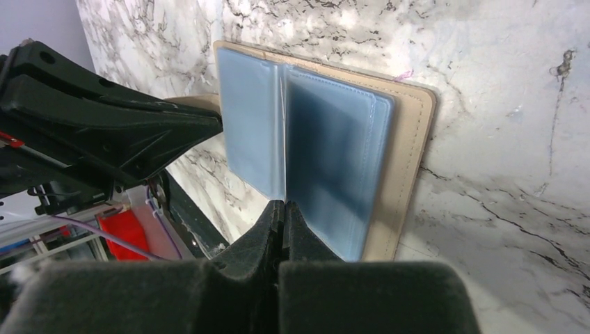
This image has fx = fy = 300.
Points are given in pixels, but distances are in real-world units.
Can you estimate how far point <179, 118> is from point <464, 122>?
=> About 18.1 centimeters.
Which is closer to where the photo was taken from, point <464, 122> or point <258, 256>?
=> Point <258, 256>.
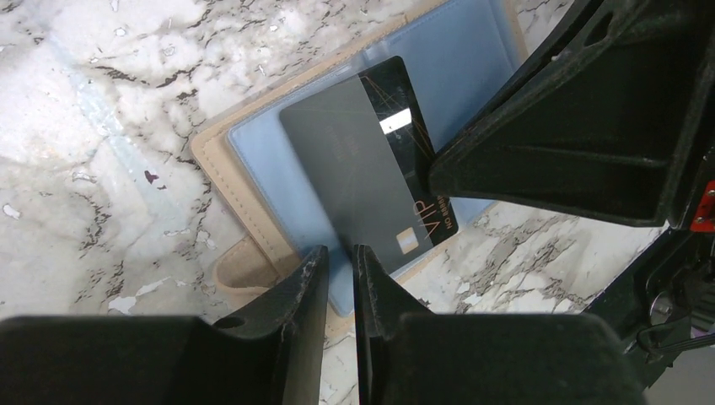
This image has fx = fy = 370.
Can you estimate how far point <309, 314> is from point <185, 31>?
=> About 10.3 centimeters.
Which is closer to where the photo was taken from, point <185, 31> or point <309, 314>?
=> Point <309, 314>.
